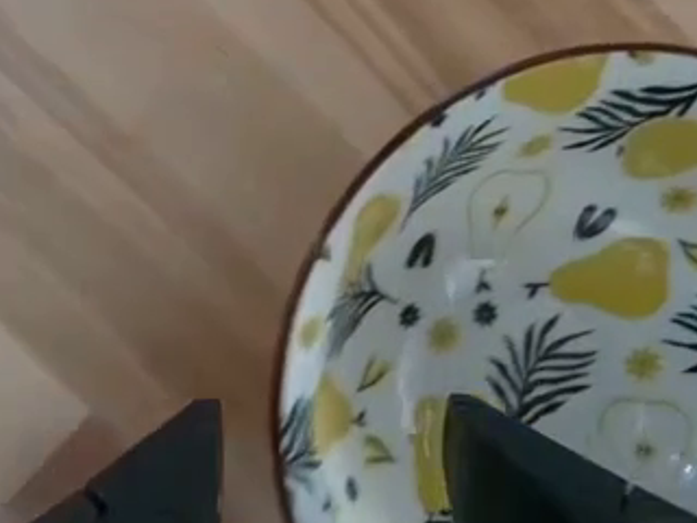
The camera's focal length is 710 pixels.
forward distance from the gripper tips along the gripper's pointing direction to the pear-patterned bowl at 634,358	41 millimetres.
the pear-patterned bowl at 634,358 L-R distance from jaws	66 millimetres right.
